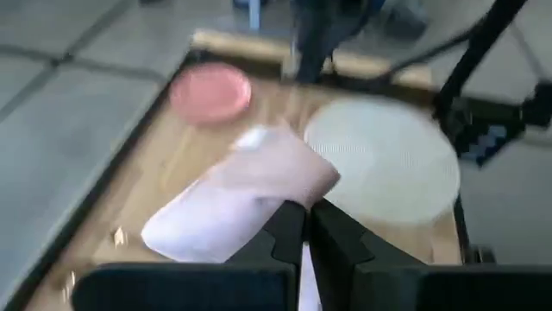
1. Is the spot at pixel x=325, y=127 at less than 0.42 m from the camera?
No.
2. How far does the spot at pixel x=90, y=248 lie from the point of view of this shot?
0.505 m.
3. What distance is the spot at pixel x=47, y=53 from the camera at?
1.988 m.
4. The spot at pixel x=417, y=257 — depth?
0.524 m.
5. How far into the scene is the spot at pixel x=106, y=68, counting from the camera?
1.932 m.
6. How far away does the spot at pixel x=501, y=161 sit from the point where this was shot?
1.609 m.
7. Distance between the spot at pixel x=202, y=100 and the spot at pixel x=325, y=127 please
0.328 m.
